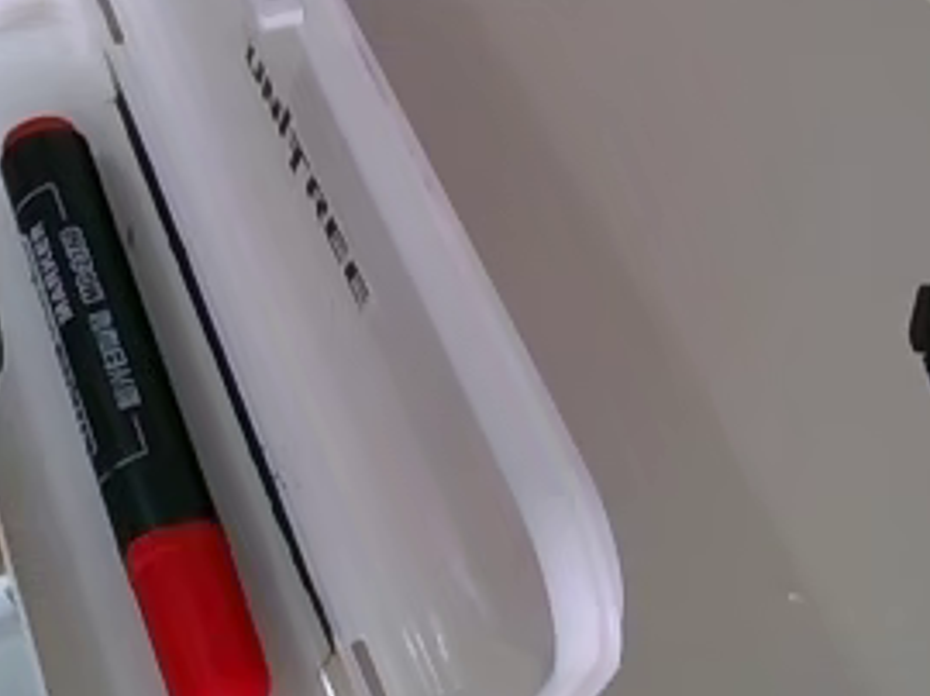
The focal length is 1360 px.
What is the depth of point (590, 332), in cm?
27.6
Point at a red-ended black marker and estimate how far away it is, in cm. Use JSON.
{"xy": [163, 522], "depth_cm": 22.8}
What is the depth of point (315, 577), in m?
0.226
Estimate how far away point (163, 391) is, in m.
0.243
